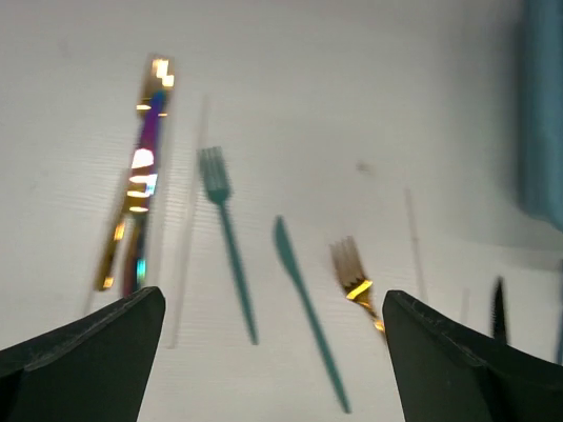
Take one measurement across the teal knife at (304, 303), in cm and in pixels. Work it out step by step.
Real size ≈ 18.6 cm
Edges: (274, 220), (344, 412)
Size in the image = √((344 - 274)² + (412 - 220)²) = 204 px
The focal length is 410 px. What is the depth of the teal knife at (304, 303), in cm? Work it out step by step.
Distance from the camera = focal length × real size / size in the image = 410 × 18.6 / 204 = 37.4 cm
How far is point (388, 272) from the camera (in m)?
0.395
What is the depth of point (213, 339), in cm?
35.7
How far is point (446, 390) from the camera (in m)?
0.092
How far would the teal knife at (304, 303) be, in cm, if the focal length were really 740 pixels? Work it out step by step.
Distance from the camera = focal length × real size / size in the image = 740 × 18.6 / 204 = 67.5 cm
